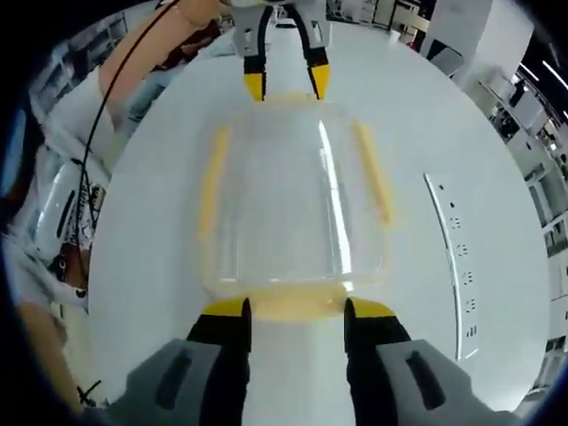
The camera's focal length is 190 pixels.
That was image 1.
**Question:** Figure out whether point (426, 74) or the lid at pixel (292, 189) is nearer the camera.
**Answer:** It looks like the lid at pixel (292, 189) is nearer.

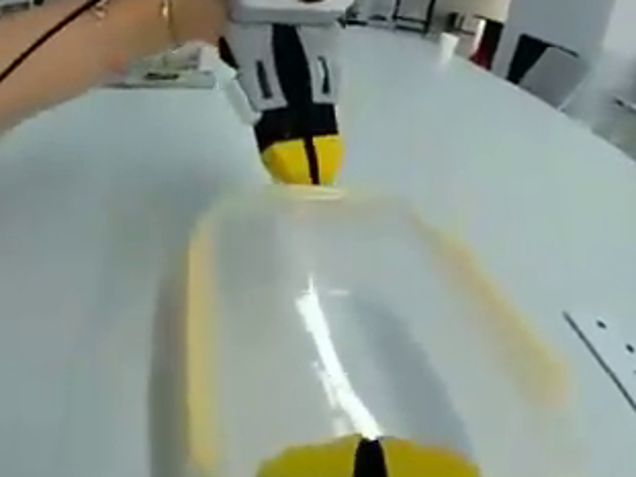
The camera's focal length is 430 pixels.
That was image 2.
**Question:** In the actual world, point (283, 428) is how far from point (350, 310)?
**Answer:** About 4 inches.

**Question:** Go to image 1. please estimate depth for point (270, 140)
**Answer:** Its depth is about 11 inches.

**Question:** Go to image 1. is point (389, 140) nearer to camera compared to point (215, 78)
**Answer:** Yes.

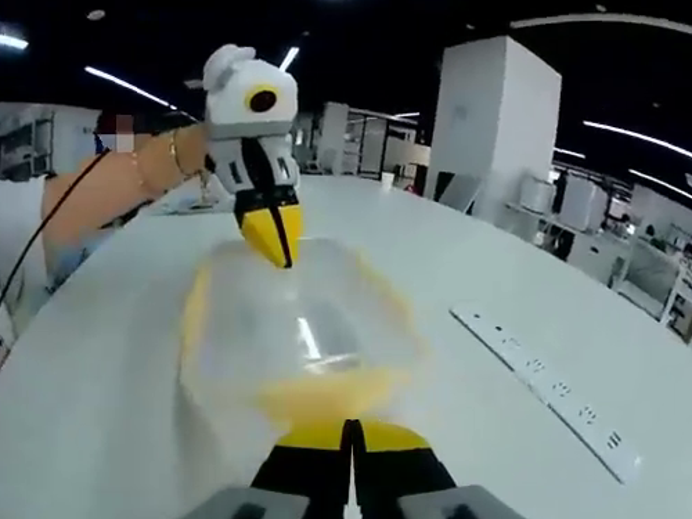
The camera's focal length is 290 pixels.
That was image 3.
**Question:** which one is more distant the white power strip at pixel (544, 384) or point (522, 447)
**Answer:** The white power strip at pixel (544, 384) is farther.

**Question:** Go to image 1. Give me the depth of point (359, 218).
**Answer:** I'd say 8 inches.

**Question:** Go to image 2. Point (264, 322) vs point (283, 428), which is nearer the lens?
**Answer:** Point (283, 428) is in front.

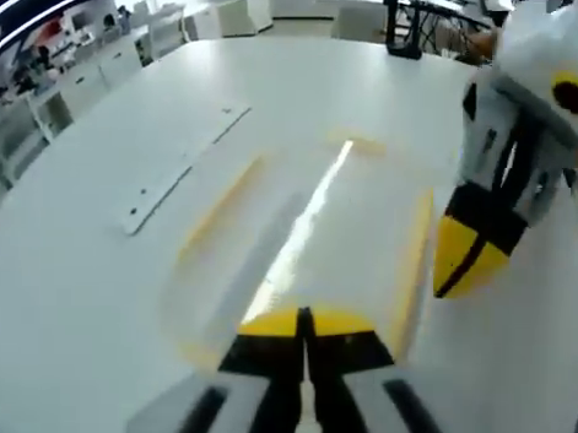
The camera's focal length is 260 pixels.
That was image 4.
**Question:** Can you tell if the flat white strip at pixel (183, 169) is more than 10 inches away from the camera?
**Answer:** Yes.

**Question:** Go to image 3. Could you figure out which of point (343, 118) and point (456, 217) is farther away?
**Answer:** Point (343, 118), it's more distant.

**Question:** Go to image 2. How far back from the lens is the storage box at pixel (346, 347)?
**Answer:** Estimated at 10 inches.

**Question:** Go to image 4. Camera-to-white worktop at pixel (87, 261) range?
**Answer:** Around 10 inches.

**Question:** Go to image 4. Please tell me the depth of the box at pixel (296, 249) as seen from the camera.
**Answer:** I'd say 10 inches.

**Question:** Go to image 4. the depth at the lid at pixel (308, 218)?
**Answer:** 10 inches from the camera.

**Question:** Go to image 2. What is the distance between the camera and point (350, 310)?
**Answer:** About 11 inches.

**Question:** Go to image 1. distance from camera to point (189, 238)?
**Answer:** Roughly 8 inches from the viewpoint.

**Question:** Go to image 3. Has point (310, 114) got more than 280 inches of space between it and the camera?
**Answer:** No.

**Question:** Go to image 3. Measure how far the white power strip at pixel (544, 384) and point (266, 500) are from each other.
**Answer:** roughly 12 inches

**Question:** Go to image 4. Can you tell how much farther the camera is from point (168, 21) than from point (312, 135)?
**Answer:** Around 58 inches, I think.

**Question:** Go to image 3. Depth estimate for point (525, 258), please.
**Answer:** Close to 26 inches.

